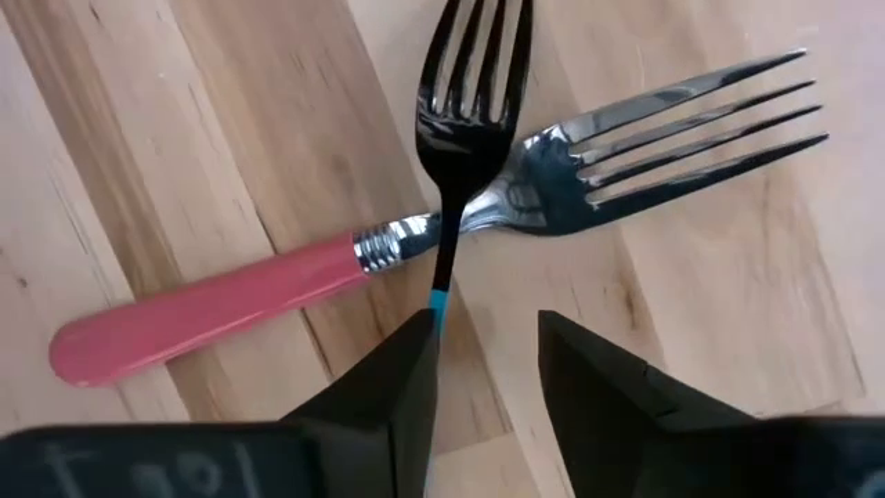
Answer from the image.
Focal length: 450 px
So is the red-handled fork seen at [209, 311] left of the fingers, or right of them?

I'm going with left.

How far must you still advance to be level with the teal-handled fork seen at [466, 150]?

16mm along the approach axis.

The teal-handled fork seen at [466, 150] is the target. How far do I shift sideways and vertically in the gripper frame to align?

Go 7mm left and 40mm up.

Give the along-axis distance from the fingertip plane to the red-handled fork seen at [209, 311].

8mm ahead.

